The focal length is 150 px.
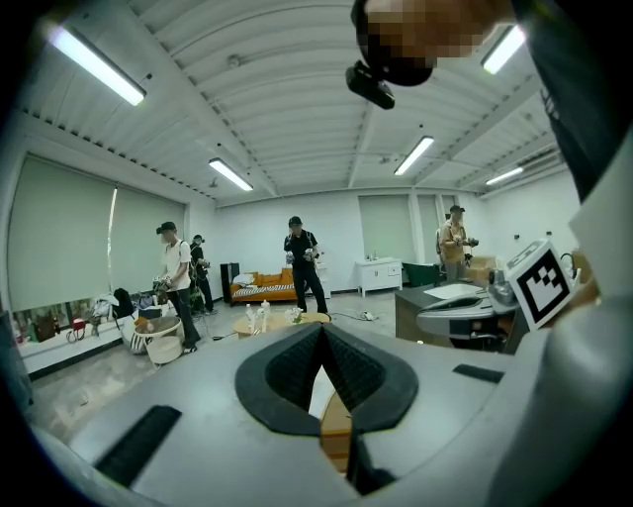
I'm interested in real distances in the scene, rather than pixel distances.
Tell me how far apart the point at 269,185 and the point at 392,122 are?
8.653 ft

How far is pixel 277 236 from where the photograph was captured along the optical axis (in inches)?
146.18

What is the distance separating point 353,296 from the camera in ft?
11.043

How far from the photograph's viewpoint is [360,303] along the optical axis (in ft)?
9.423

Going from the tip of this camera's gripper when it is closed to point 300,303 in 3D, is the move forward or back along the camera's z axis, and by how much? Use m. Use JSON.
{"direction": "forward", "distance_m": 2.204}

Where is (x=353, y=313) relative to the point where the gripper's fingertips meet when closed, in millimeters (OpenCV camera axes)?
(588, 1029, 2349)

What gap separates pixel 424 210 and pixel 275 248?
4282mm

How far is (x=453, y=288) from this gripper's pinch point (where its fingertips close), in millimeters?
1311

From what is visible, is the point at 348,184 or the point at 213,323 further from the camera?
the point at 348,184

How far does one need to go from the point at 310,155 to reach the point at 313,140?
16.55 inches

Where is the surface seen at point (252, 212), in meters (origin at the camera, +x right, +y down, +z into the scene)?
(-1.784, -1.044, 3.743)

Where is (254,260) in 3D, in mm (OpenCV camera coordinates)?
(-1697, 252, 3737)

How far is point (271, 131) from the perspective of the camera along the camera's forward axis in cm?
169.6

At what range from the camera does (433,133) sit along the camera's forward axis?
5.418 ft

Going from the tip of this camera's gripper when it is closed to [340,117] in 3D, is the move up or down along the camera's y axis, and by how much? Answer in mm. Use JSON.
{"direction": "up", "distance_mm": 1810}

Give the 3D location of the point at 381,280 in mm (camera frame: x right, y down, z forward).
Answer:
(1402, 667, 3210)

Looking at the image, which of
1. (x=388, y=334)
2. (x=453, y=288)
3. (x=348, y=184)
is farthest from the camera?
(x=348, y=184)

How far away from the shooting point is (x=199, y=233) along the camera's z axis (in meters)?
3.105

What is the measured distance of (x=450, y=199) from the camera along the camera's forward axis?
11.964 ft

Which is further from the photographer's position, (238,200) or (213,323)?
(238,200)

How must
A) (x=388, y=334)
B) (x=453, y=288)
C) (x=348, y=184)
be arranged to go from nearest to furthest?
(x=453, y=288), (x=388, y=334), (x=348, y=184)

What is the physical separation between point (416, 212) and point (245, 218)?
4.661m

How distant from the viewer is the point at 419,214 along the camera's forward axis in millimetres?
3613

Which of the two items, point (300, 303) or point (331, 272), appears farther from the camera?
point (331, 272)

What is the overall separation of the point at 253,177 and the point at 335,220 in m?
2.155

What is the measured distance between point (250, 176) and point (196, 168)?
3.640ft

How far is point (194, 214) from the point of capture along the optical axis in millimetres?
2935
